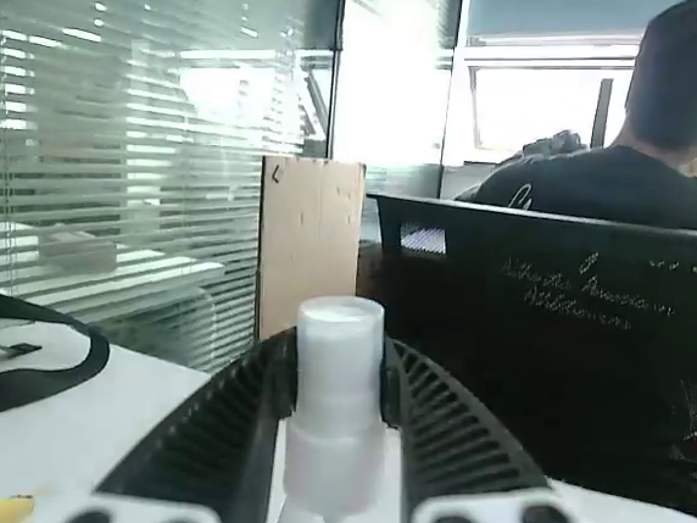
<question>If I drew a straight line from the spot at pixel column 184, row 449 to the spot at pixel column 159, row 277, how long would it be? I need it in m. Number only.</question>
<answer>1.0</answer>
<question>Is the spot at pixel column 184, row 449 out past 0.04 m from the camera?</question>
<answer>yes</answer>
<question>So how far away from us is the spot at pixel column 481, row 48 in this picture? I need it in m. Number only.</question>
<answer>2.3</answer>
